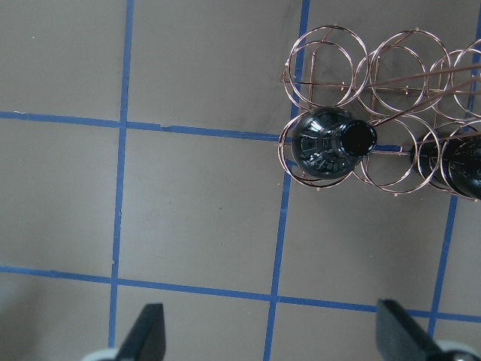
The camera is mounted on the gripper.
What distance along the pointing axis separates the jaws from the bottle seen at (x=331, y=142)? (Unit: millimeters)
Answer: Still 119 mm.
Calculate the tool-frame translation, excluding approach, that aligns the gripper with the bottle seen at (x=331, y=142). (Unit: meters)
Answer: The alignment correction needed for the bottle seen at (x=331, y=142) in gripper coordinates is 0.058 m right and 0.078 m up.
